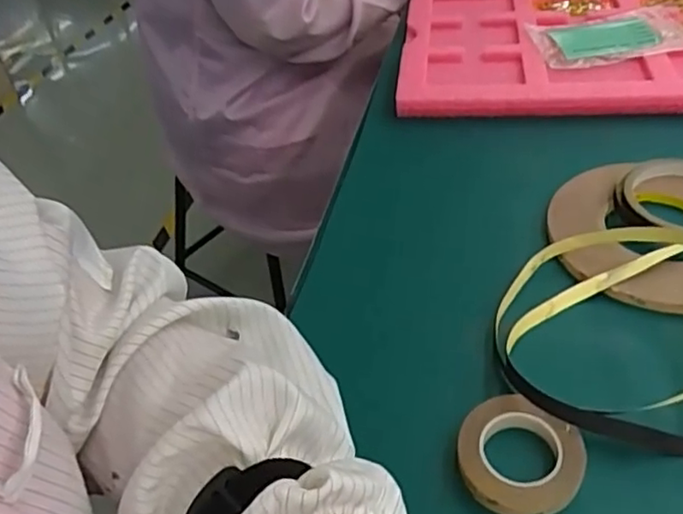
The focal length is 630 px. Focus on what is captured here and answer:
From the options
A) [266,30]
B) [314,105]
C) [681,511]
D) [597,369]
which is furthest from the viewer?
[314,105]

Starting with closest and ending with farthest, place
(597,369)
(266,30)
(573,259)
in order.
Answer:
(597,369) < (573,259) < (266,30)

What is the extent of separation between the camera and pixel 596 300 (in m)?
0.399

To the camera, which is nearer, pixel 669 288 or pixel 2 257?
pixel 2 257

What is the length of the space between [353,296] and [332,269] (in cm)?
3.9

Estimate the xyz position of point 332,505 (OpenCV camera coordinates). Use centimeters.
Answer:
(-0.3, 9.1, 23.1)

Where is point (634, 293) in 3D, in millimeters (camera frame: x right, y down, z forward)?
(186, 23, 393)

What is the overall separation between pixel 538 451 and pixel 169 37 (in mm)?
824

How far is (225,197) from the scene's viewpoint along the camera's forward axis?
106.9cm

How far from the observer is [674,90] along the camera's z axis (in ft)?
1.758

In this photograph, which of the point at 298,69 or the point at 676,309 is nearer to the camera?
the point at 676,309

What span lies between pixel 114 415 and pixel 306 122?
26.33 inches

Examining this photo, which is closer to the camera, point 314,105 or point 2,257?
point 2,257

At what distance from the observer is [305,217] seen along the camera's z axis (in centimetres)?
101.0

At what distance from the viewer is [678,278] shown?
0.393m

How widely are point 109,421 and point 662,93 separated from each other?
0.504 metres

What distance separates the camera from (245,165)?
0.971m

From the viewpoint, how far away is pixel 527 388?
33.4 centimetres

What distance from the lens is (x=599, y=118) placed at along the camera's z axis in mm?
551

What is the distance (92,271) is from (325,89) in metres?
0.630

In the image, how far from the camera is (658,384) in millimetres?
365

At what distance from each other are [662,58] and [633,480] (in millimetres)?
423

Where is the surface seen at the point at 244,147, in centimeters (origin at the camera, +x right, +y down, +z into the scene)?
(-14.4, -16.2, 94.2)
